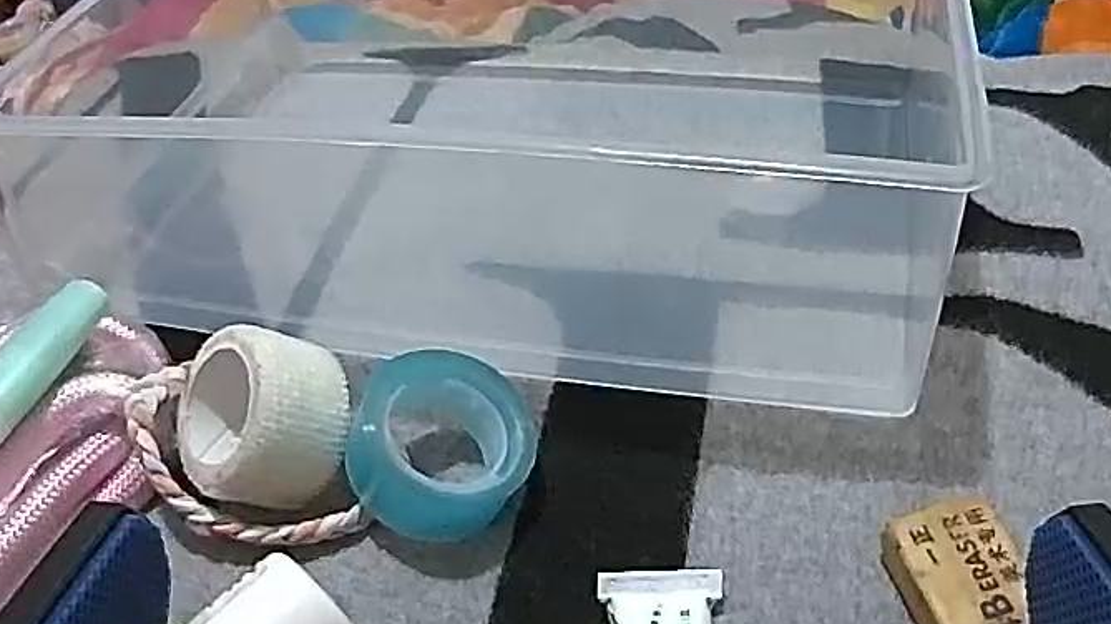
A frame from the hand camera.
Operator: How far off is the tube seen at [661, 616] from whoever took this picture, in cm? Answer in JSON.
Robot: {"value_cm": 18.6}
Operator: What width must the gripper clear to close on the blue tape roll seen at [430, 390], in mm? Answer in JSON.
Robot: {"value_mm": 38}
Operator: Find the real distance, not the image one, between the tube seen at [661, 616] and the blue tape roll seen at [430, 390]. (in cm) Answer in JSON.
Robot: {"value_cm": 7.1}
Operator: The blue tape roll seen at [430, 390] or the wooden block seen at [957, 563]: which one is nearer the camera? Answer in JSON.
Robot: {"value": "wooden block"}
